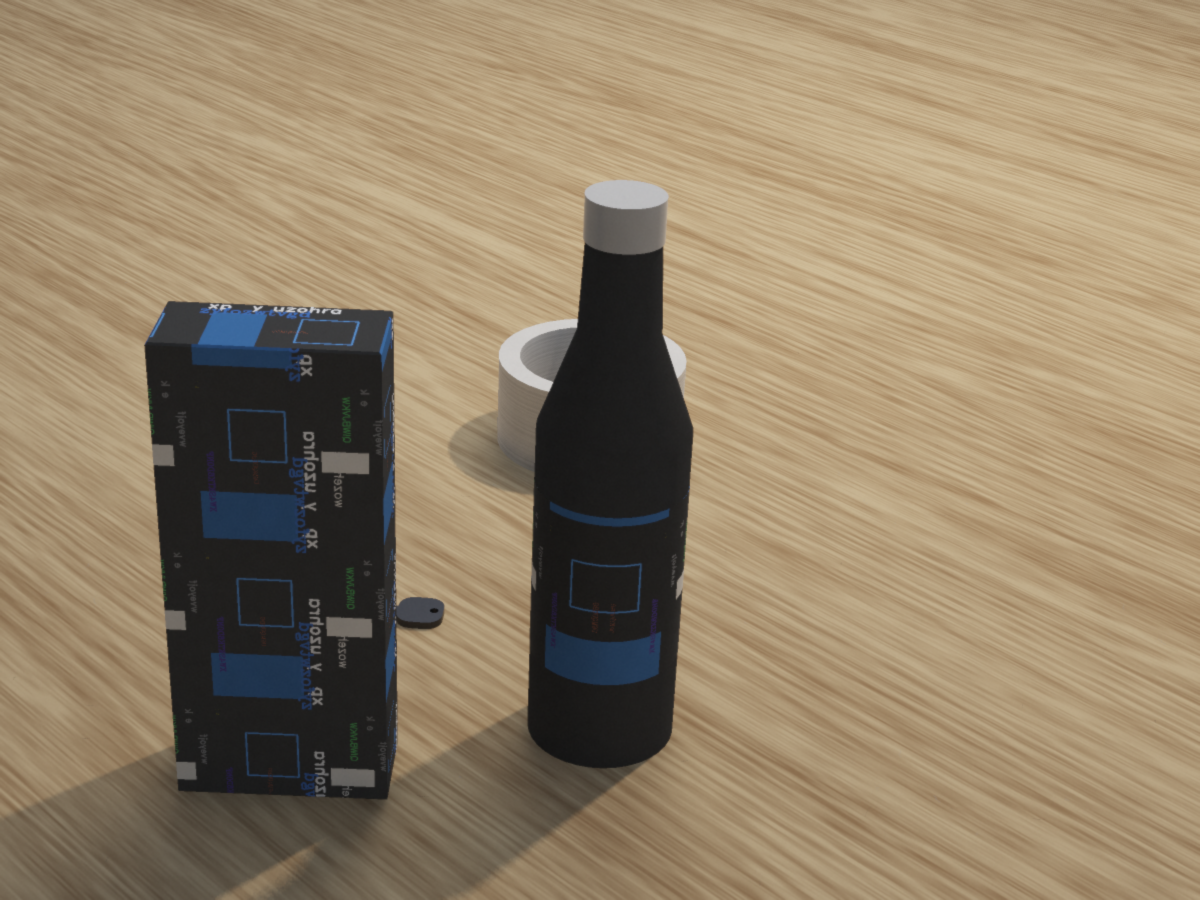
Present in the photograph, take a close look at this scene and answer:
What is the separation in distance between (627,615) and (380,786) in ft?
0.38

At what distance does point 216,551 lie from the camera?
2.249 ft

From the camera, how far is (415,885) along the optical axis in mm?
694

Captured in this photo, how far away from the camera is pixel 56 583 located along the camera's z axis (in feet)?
2.84

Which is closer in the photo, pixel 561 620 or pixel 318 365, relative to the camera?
pixel 318 365

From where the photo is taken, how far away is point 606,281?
681mm

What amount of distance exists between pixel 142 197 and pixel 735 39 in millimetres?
636

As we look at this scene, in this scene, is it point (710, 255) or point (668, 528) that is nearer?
point (668, 528)

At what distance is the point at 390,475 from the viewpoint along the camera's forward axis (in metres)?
0.69

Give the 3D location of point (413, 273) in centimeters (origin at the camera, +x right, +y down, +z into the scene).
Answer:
(-11.8, -11.2, 120.6)

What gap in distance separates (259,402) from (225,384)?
0.51 inches

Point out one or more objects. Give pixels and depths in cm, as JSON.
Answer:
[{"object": "box", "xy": [277, 545], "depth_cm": 68.4}, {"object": "key", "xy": [420, 612], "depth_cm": 85.0}]

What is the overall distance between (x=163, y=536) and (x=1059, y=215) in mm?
846

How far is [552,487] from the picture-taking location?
0.71 meters

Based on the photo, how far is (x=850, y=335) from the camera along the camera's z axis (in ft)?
3.77

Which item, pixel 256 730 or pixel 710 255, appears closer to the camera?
pixel 256 730

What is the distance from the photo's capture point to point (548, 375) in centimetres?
103.1

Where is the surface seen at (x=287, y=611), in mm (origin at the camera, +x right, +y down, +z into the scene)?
(-114, 59, 697)
